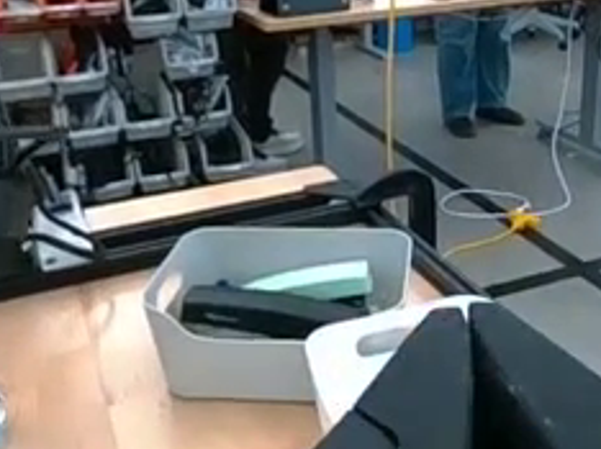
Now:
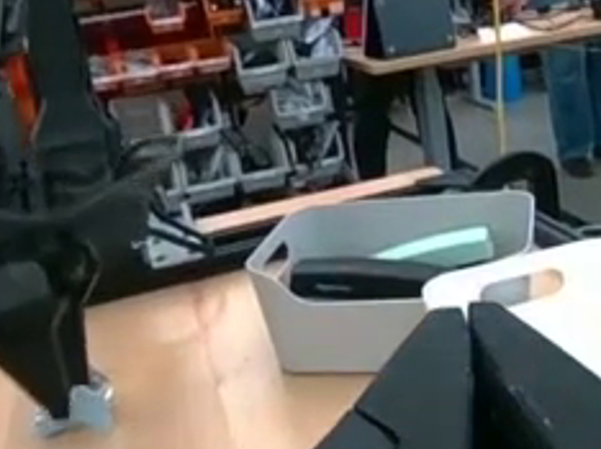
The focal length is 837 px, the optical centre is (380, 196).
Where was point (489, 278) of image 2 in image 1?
[368, 329]
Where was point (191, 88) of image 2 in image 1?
[77, 29]
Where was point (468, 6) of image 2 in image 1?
out of view
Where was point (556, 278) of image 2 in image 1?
hidden
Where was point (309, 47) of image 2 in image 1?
out of view
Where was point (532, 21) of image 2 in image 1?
out of view
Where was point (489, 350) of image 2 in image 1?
on the gripper
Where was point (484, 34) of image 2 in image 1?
out of view
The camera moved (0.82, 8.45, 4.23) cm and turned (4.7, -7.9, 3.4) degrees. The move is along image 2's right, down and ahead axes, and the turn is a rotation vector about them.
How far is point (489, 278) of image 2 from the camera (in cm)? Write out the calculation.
In image 1: (368, 329)
Lens distortion: small
Without the rotation = (368, 329) rotated by (-4.7, 7.9, -3.4) degrees = (495, 399)
Parallax in y = 399 - 278 = 121 px
Pixels from centre = 399 - 196 = 203 px
Depth = (focal length * move down - pixels from centre * move ahead) / parallax = (837 * 8.45 - 203 * 4.23) / 121 = (7072.65 - 858.69) / 121 = 6213.96 / 121 = 51.4 cm
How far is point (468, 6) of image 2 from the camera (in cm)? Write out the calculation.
In image 1: out of view, so can't triangulate
Depth ~ 266.2 cm
